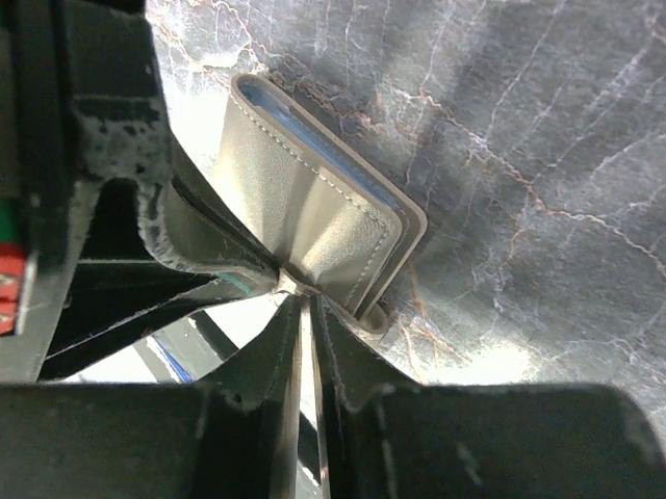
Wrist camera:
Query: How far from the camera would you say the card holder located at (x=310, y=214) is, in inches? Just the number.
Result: 5.6
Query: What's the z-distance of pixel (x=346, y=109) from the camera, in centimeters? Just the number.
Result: 13.1
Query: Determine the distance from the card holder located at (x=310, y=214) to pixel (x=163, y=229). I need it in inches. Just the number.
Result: 3.3
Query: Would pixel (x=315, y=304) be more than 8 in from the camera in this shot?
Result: No
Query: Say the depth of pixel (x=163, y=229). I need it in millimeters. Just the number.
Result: 61
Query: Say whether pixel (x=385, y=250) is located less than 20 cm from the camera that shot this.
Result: Yes
